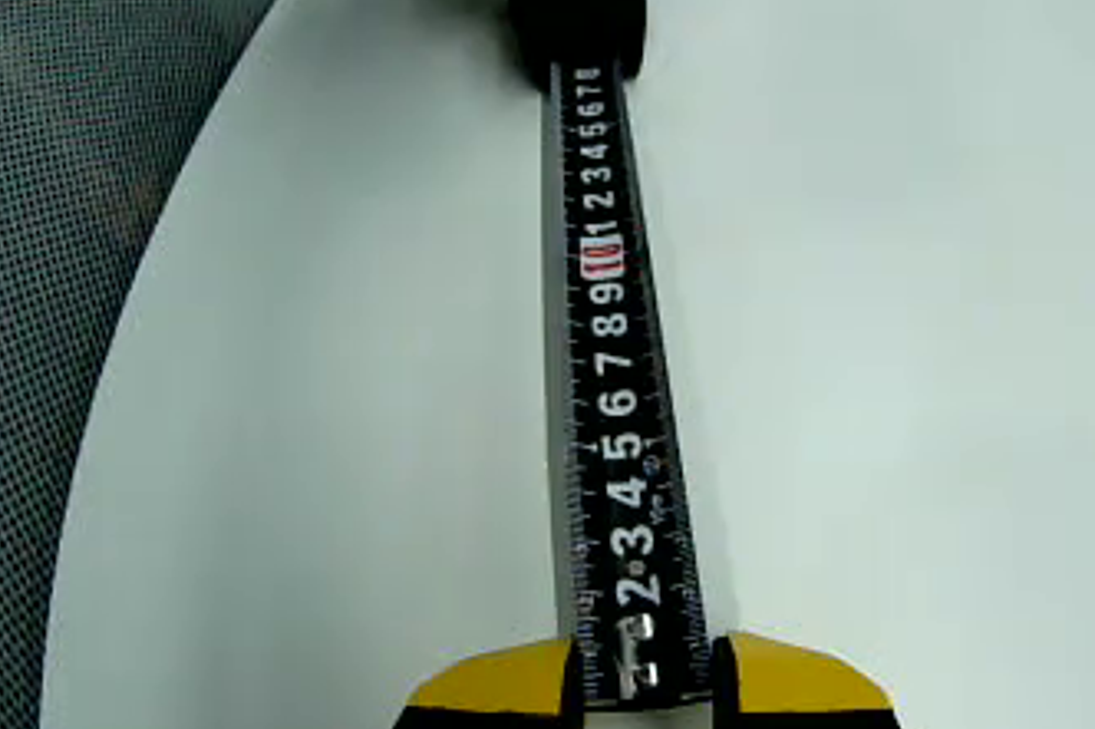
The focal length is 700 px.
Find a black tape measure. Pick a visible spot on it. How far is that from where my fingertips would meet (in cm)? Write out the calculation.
Where the fingertips would meet: at (669, 614), depth ≈ 12.5 cm
Black tape measure: at (638, 621), depth ≈ 11.6 cm
Ahead = object depth - fingertip depth = 11.6 - 12.5 = -0.9 cm
Right of the fingertips ≈ -0.6 cm
Down from the fingertips ≈ -0.3 cm
Distance = sqrt(ahead^2 + right^2 + down^2) = sqrt((-0.9)^2 + (-0.6)^2 + (-0.3)^2) = 1.1 cm
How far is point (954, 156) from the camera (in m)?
0.200
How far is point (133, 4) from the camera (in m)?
0.245
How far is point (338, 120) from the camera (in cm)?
22.7
